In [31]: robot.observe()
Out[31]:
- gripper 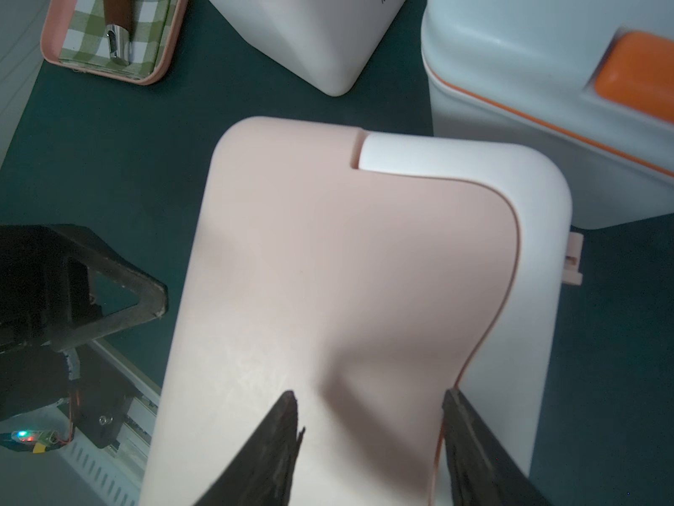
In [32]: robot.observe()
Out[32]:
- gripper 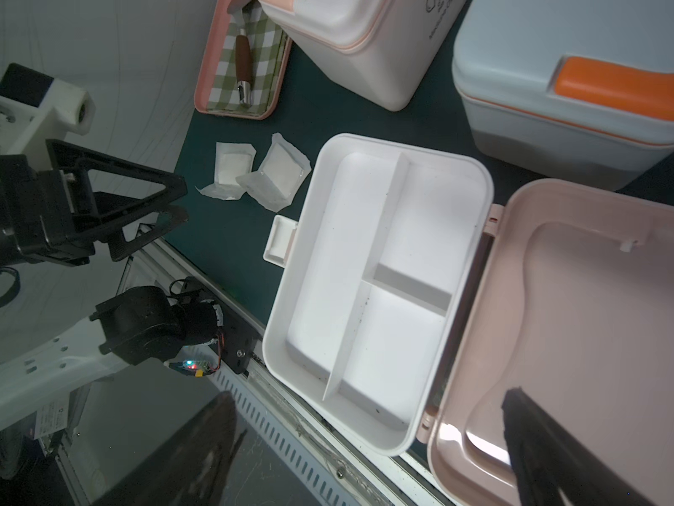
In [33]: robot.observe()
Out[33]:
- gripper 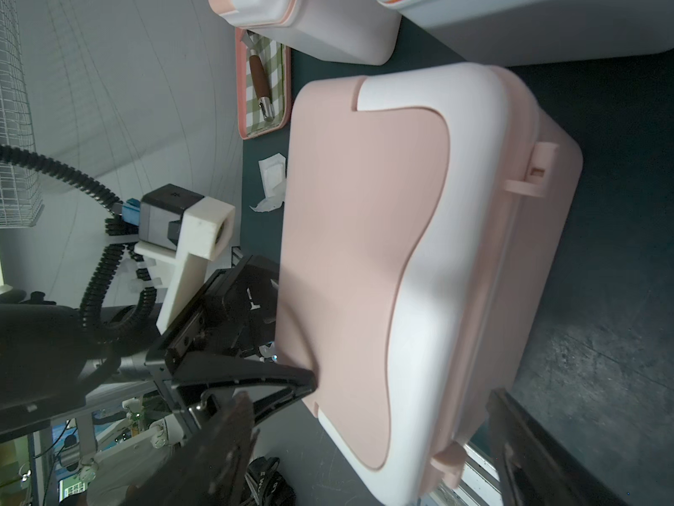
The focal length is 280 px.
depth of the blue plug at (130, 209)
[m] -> 0.186 metres
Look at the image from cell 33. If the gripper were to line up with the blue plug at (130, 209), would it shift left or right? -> left
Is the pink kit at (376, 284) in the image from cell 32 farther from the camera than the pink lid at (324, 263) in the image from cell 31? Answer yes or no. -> yes
